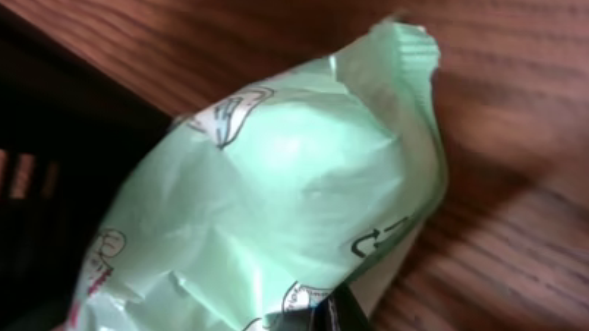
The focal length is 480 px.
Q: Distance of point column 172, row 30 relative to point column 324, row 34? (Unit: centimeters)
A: 6.9 centimeters
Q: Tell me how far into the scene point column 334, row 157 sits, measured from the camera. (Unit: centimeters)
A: 7.9 centimeters
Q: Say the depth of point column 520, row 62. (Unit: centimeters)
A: 10.6 centimeters
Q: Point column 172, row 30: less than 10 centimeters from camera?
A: nope
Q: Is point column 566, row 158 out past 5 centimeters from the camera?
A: yep
